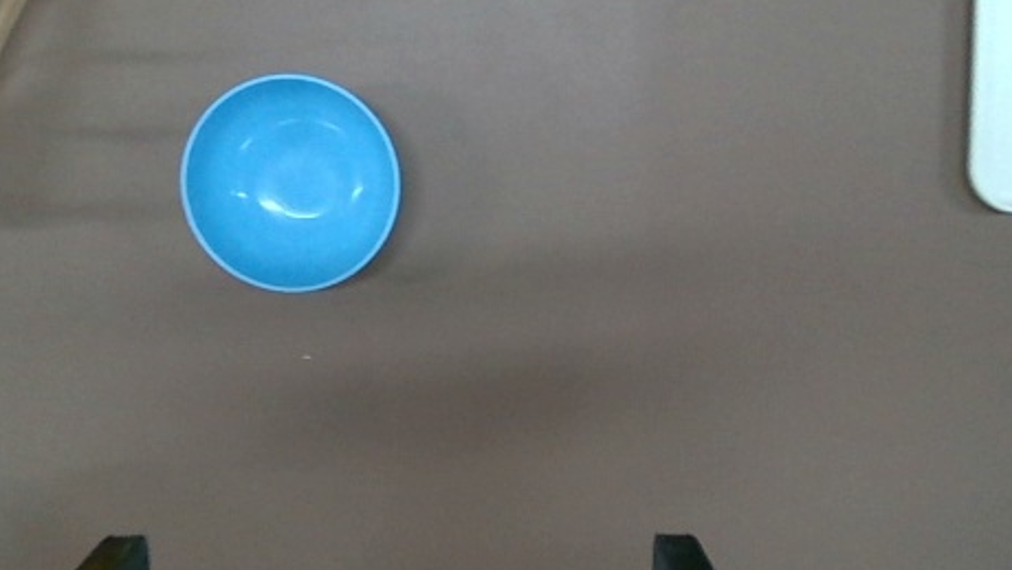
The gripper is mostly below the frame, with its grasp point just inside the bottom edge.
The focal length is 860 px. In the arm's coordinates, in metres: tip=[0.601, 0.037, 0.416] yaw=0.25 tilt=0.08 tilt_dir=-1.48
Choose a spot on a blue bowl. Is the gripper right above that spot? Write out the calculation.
Blue bowl: at (289, 181)
Spot straight below the gripper: (450, 222)
Offset right in the picture ≈ -0.106 m
Offset up in the picture ≈ 0.031 m
Picture right, in the arm's axes = (cos(yaw), sin(yaw)) = (cos(0.25), sin(0.25)) = (0.969, 0.247)
Picture up, in the arm's axes = (-sin(yaw), cos(yaw)) = (-0.247, 0.969)
Move = offset right * picture right + offset up * picture up = -0.106 * (0.969, 0.247) + 0.031 * (-0.247, 0.969) = (-0.110, 0.004) m
Goal = tip + move = (0.601, 0.037) + (-0.110, 0.004) = (0.491, 0.041) m
Length of the move = sqrt((-0.110)^2 + 0.004^2) = 0.110 m
Lined up (within 0.02 m)? 0.110 >= 0.02, so no
